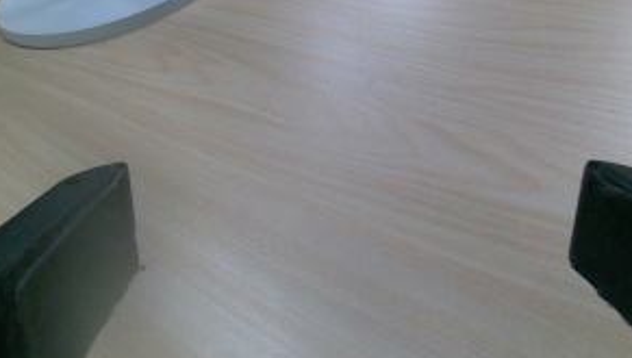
### At what distance from the camera does point (x=281, y=356) appear?
Options: 17.0 centimeters | 25.5 centimeters | 38.2 centimeters
17.0 centimeters

### Which has the larger depth value, point (x=630, y=207) or point (x=448, y=194)?
Options: point (x=448, y=194) | point (x=630, y=207)
point (x=448, y=194)

### I'd like to know the distance between point (x=281, y=356) and point (x=261, y=100).
Options: 27.3 centimeters | 15.3 centimeters
15.3 centimeters

